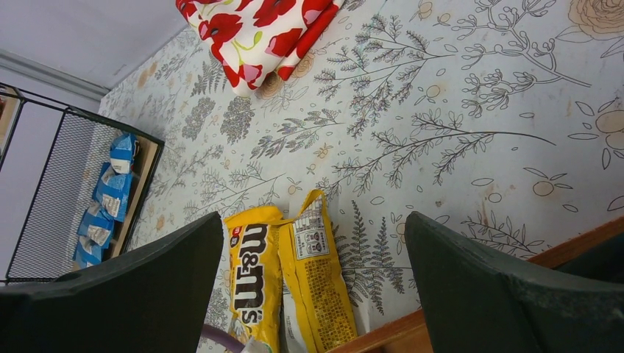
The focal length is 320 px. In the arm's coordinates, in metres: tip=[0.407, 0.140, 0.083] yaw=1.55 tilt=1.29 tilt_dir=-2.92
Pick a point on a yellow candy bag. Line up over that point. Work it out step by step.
Yellow candy bag: at (254, 260)
Spot straight below the gripper: (391, 238)
Offset right in the picture ≈ -0.107 m
Offset up in the picture ≈ -0.010 m
Picture right, in the arm's axes = (cos(yaw), sin(yaw)) = (cos(1.55), sin(1.55)) = (0.021, 1.000)
Picture up, in the arm's axes = (-sin(yaw), cos(yaw)) = (-1.000, 0.021)
Move = offset right * picture right + offset up * picture up = -0.107 * (0.021, 1.000) + (-0.010) * (-1.000, 0.021) = (0.008, -0.107) m
Target = tip + move = (0.407, 0.140) + (0.008, -0.107) = (0.415, 0.033) m
Distance to move = sqrt(0.008^2 + (-0.107)^2) = 0.107 m
Lined up already (within 0.02 m)? 0.107 >= 0.02, so no
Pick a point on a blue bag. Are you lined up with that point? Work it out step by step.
Blue bag: at (96, 226)
Spot straight below the gripper: (391, 238)
Offset right in the picture ≈ -0.430 m
Offset up in the picture ≈ 0.053 m
Picture right, in the arm's axes = (cos(yaw), sin(yaw)) = (cos(1.55), sin(1.55)) = (0.021, 1.000)
Picture up, in the arm's axes = (-sin(yaw), cos(yaw)) = (-1.000, 0.021)
Move = offset right * picture right + offset up * picture up = -0.430 * (0.021, 1.000) + 0.053 * (-1.000, 0.021) = (-0.062, -0.429) m
Target = tip + move = (0.407, 0.140) + (-0.062, -0.429) = (0.345, -0.289) m
Distance to move = sqrt((-0.062)^2 + (-0.429)^2) = 0.433 m
Lined up (within 0.02 m)? 0.433 >= 0.02, so no
